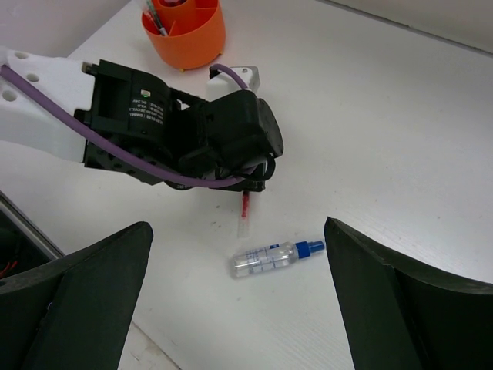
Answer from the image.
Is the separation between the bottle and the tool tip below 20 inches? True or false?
true
